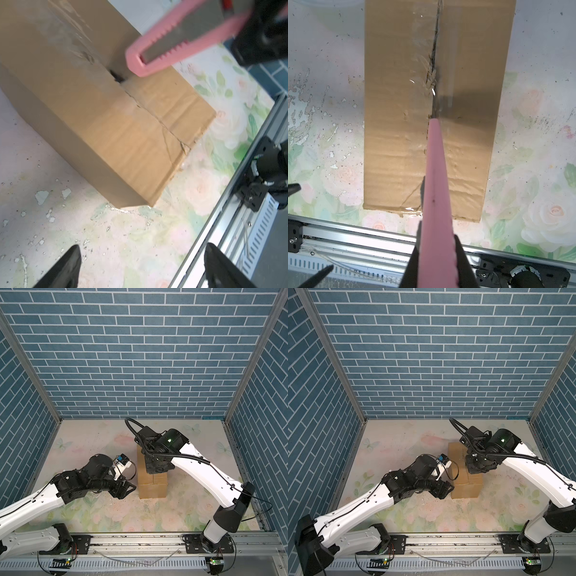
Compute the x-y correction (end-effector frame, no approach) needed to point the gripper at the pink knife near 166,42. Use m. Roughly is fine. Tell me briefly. Roughly 0.02 meters right and 0.10 meters up.
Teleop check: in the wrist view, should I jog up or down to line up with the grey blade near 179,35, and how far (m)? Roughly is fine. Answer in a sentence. Jog 0.11 meters up.
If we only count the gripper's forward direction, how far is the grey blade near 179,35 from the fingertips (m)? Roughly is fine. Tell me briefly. The grey blade near 179,35: 0.06 meters.
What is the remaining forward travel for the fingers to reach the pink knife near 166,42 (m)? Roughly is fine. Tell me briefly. About 0.07 meters along the axis.
